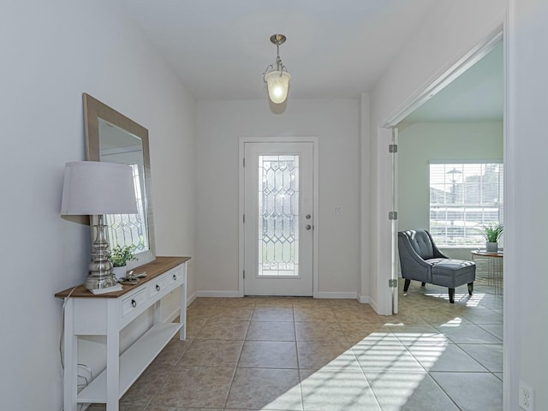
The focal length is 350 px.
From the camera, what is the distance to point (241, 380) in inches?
93.2

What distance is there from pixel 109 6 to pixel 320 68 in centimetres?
202

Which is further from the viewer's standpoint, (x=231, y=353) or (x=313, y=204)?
(x=313, y=204)

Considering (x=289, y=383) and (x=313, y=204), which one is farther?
(x=313, y=204)

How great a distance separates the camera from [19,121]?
1.49m

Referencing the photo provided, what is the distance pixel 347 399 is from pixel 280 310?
1903mm

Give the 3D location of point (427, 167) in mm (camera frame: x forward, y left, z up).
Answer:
(5875, -2588, 642)

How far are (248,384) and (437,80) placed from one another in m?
2.44

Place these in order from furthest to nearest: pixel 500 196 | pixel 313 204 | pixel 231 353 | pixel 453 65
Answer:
pixel 500 196, pixel 313 204, pixel 231 353, pixel 453 65

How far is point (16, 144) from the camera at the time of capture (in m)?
1.48

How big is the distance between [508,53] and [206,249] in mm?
3816

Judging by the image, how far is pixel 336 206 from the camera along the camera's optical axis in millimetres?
4539

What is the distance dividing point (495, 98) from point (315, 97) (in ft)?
7.61

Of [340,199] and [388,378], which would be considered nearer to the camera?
[388,378]

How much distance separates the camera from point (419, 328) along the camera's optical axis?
342cm

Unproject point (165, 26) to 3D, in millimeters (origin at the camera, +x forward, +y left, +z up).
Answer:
(2725, 846, 1394)

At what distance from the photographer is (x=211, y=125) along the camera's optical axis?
4602 millimetres

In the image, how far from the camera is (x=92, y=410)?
2.01 meters

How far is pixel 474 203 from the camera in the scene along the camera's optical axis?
595 cm

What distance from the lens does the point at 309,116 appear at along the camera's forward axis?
14.9ft

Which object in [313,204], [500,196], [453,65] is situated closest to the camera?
[453,65]

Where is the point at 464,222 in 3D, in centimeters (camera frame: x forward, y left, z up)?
(594, -324, -28)

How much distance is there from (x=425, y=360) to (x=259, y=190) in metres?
2.71
